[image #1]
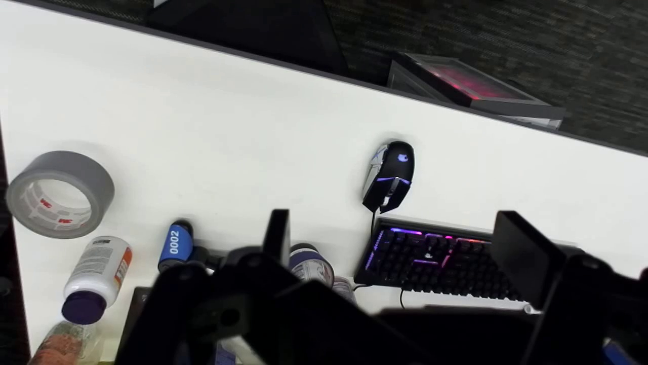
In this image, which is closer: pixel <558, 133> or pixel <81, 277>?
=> Pixel <81, 277>
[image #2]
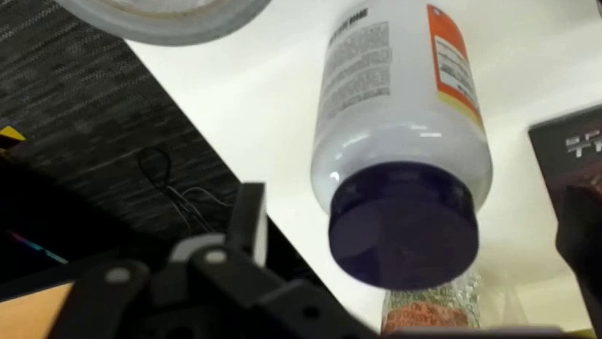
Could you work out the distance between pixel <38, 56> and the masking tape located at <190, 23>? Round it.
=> 119 cm
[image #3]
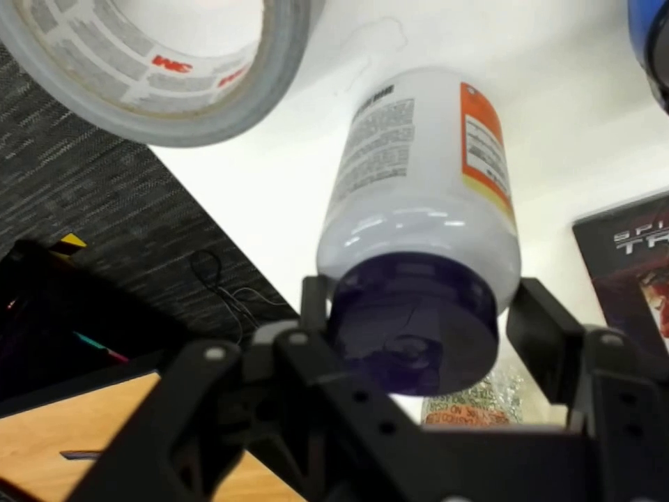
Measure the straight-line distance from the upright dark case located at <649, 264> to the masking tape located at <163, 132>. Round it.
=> 20 cm
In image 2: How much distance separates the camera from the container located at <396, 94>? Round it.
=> 17 cm
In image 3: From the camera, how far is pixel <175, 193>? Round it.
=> 125 cm
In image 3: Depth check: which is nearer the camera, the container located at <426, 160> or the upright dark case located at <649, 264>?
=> The container
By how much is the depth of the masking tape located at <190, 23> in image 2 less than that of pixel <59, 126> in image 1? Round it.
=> 25 cm
